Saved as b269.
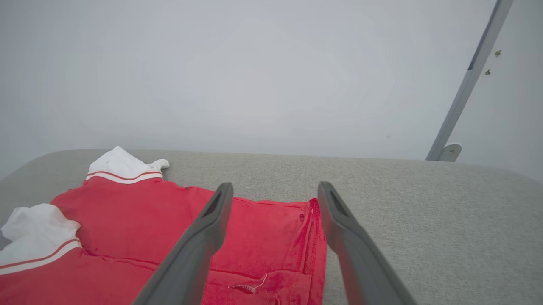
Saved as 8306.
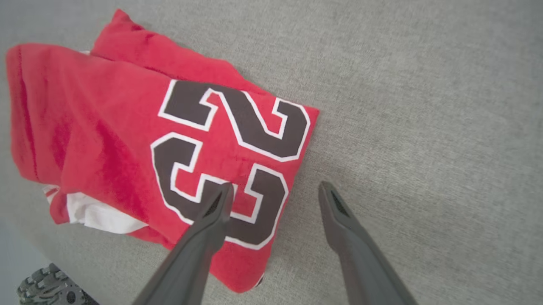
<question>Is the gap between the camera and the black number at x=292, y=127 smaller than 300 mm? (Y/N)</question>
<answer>Y</answer>
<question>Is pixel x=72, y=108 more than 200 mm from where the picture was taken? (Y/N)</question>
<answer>N</answer>
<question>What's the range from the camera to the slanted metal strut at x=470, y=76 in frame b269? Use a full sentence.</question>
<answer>The range from the camera to the slanted metal strut at x=470, y=76 in frame b269 is 406 mm.</answer>
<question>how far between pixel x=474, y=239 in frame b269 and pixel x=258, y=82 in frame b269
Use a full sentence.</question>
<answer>In the real scene, pixel x=474, y=239 in frame b269 and pixel x=258, y=82 in frame b269 are separated by 435 mm, point to point.</answer>
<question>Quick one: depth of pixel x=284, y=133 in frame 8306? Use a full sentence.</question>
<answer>In camera coordinates, pixel x=284, y=133 in frame 8306 has a depth of 121 mm.</answer>
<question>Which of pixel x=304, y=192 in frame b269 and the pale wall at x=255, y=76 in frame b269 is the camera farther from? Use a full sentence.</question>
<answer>Comparing the pale wall at x=255, y=76 in frame b269 and pixel x=304, y=192 in frame b269, the more distant object is the pale wall at x=255, y=76 in frame b269.</answer>
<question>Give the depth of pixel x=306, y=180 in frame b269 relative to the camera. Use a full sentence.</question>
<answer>In camera coordinates, pixel x=306, y=180 in frame b269 has a depth of 336 mm.</answer>
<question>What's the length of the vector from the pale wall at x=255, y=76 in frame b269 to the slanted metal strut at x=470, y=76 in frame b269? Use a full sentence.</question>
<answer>The slanted metal strut at x=470, y=76 in frame b269 lies at a distance from the pale wall at x=255, y=76 in frame b269 of about 441 mm.</answer>
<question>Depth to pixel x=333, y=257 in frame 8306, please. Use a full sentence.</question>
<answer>The camera is separated from pixel x=333, y=257 in frame 8306 by 138 mm.</answer>
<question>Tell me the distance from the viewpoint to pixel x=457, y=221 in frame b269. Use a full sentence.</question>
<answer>From where the picture was taken, pixel x=457, y=221 in frame b269 is about 258 mm away.</answer>
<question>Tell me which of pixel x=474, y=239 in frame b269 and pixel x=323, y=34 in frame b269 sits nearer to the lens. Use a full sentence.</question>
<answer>Between pixel x=323, y=34 in frame b269 and pixel x=474, y=239 in frame b269, the nearer to the camera turns out to be pixel x=474, y=239 in frame b269.</answer>
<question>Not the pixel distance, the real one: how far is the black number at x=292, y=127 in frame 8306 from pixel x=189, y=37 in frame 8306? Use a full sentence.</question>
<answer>Going straight from the black number at x=292, y=127 in frame 8306 to pixel x=189, y=37 in frame 8306 covers 140 mm.</answer>
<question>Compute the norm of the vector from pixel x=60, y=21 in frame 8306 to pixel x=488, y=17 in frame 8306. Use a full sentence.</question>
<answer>The distance of pixel x=60, y=21 in frame 8306 from pixel x=488, y=17 in frame 8306 is about 439 mm.</answer>
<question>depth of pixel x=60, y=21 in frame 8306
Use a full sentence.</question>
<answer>The photo places pixel x=60, y=21 in frame 8306 at a depth of 242 mm.</answer>
